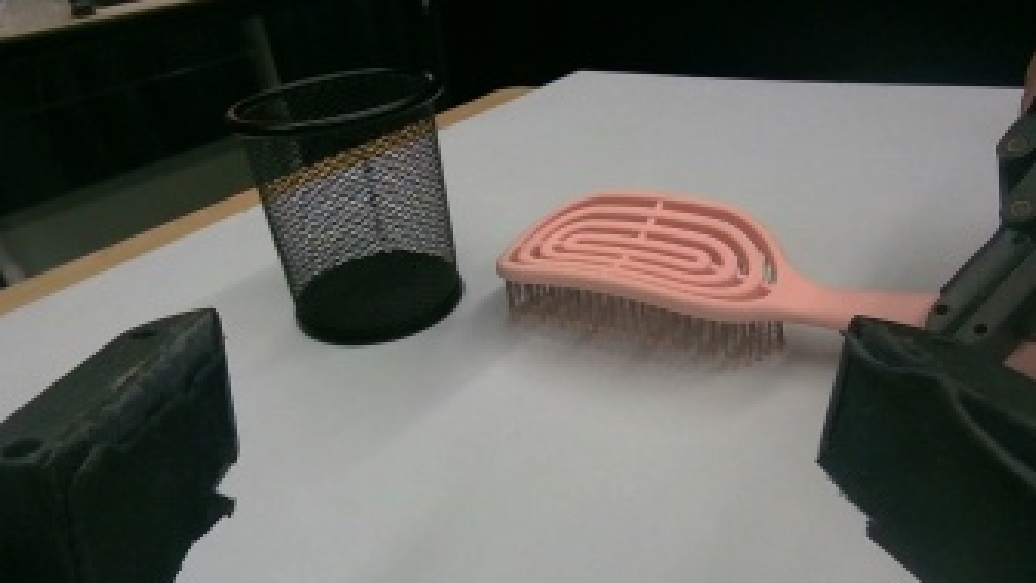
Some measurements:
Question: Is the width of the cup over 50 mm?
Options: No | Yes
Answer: Yes

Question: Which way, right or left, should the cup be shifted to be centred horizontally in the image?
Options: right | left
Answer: right

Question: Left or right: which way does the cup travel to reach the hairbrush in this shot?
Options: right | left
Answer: right

